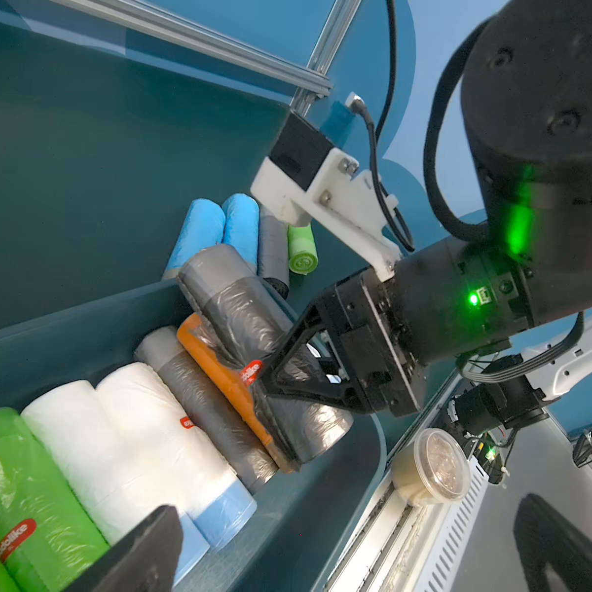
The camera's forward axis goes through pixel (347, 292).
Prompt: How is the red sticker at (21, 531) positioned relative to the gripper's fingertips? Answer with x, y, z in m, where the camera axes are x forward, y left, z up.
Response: (0.082, 0.173, -0.058)

